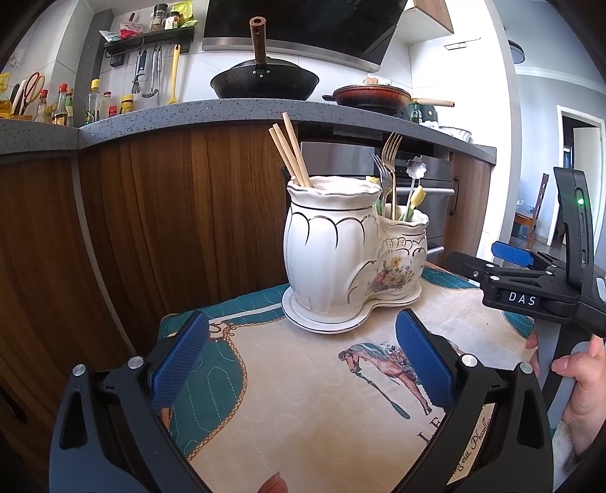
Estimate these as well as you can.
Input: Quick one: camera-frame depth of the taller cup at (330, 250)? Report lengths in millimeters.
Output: I'd say 184 mm.
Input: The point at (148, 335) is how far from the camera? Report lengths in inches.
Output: 18.0 in or so.
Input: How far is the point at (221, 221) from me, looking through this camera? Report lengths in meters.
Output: Its depth is about 0.446 m.
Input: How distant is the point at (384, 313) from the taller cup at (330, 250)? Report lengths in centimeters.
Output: 13.6 cm or so.
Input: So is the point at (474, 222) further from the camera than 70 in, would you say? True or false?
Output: false
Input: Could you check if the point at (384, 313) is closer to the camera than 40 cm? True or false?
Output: true
